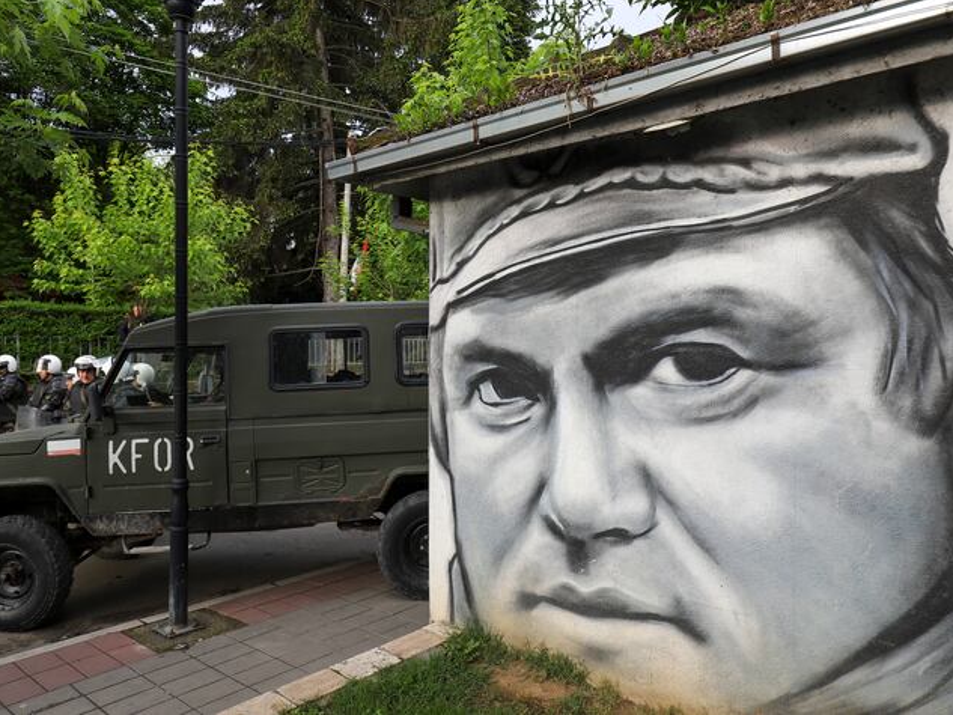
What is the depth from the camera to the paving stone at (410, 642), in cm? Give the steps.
Edge pixels: (390, 654), (446, 630)
True size across the line of sight ≈ 34.5 cm
Size in the image = √((446 - 390)² + (654 - 630)²) = 61 px
Focal length ≈ 710 px
Distance from the camera = focal length · true size / size in the image = 710 · 34.5 / 61 = 401.6 cm
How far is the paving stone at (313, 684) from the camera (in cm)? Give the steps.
Edge pixels: (284, 698), (342, 675)
True size across the line of sight ≈ 31.7 cm
Size in the image = √((342 - 284)² + (698 - 675)²) = 62 px
Distance from the camera = focal length · true size / size in the image = 710 · 31.7 / 62 = 363.0 cm
